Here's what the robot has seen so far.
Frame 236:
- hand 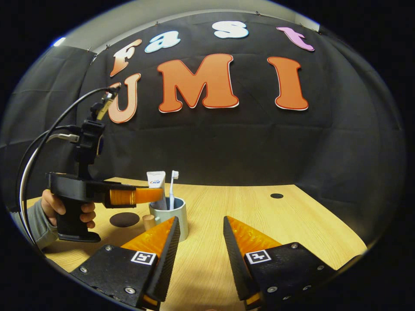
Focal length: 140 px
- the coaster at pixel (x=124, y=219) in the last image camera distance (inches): 12.4
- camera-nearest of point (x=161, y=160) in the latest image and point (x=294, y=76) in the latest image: point (x=294, y=76) in the latest image
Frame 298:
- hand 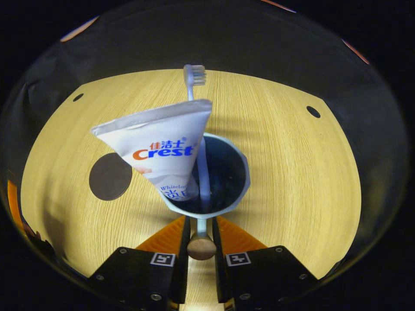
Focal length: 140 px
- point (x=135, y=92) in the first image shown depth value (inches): 23.6
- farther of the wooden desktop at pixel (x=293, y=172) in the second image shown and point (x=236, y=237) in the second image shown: wooden desktop at pixel (x=293, y=172) in the second image shown
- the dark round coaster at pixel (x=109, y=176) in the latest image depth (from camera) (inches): 7.8
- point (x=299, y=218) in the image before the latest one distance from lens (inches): 11.4
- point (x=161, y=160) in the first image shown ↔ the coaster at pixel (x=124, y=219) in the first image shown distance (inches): 16.2
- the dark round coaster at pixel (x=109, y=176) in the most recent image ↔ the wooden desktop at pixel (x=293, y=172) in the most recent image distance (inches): 13.1
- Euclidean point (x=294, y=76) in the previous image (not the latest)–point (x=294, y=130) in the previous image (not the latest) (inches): 10.8
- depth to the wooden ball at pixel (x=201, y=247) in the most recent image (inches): 3.5
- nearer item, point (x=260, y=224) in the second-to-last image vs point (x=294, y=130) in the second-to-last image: point (x=260, y=224) in the second-to-last image
